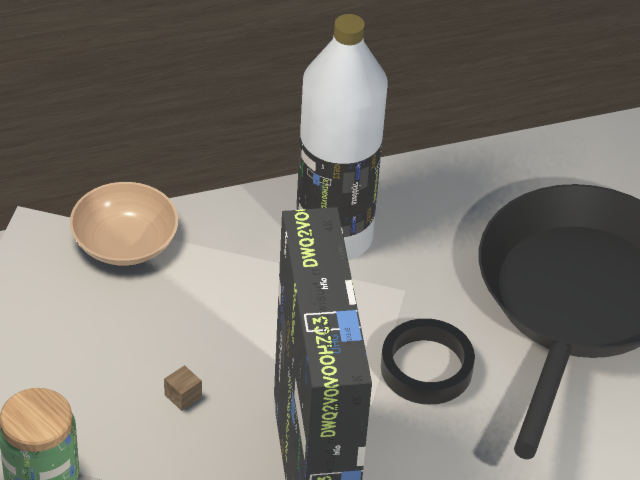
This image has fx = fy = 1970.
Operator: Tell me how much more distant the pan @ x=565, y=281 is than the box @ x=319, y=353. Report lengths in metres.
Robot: Approximately 0.46 m
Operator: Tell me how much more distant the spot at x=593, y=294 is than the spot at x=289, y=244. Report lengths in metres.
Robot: Approximately 0.36 m
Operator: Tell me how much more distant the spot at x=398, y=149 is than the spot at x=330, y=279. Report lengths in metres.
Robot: Approximately 1.69 m
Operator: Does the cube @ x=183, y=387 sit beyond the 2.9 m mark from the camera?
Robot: No
